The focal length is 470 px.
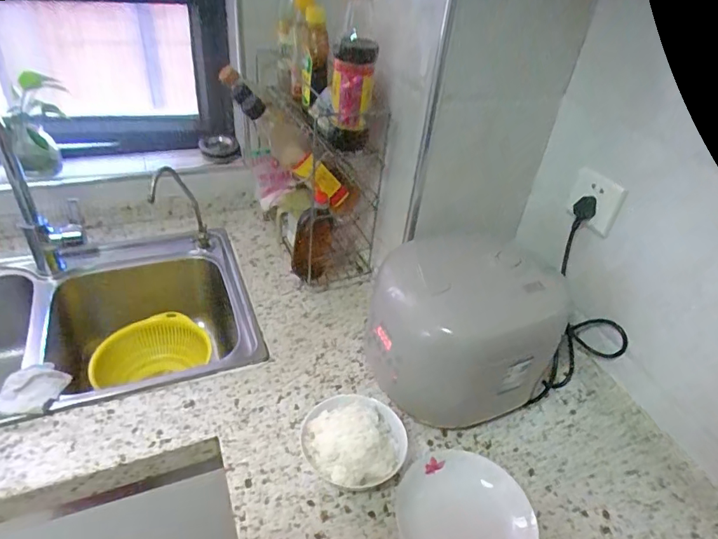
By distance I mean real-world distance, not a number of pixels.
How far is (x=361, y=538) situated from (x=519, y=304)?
35.8cm

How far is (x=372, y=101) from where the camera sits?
0.732 meters

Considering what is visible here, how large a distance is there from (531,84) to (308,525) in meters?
0.693

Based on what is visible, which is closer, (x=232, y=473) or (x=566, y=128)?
(x=232, y=473)

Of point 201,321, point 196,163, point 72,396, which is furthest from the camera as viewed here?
point 196,163

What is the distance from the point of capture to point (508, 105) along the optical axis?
0.729m

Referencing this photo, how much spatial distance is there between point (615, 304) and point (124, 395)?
2.478 ft

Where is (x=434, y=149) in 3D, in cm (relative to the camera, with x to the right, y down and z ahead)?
(11.9, -18.8, 74.6)

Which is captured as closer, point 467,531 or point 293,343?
point 467,531

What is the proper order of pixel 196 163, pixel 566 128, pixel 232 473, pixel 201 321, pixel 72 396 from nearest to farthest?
pixel 232 473 → pixel 72 396 → pixel 566 128 → pixel 201 321 → pixel 196 163

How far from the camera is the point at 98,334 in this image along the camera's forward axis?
0.968 m

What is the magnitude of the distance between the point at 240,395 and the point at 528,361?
1.376 ft

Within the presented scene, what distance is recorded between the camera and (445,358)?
64.5 cm

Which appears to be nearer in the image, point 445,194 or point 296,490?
point 296,490

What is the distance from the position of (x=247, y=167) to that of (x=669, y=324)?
0.880 m

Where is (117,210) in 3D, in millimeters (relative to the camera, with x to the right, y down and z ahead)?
(-517, -126, 1015)

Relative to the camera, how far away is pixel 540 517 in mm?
610

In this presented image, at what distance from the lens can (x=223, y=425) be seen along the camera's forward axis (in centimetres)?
67.6

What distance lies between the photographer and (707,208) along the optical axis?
0.588 metres

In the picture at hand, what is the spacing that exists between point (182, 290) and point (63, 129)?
46.1 cm

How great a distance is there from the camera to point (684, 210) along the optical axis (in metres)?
0.612

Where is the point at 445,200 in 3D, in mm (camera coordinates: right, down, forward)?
(148, -118, 810)

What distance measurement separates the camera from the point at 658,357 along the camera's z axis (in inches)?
26.87
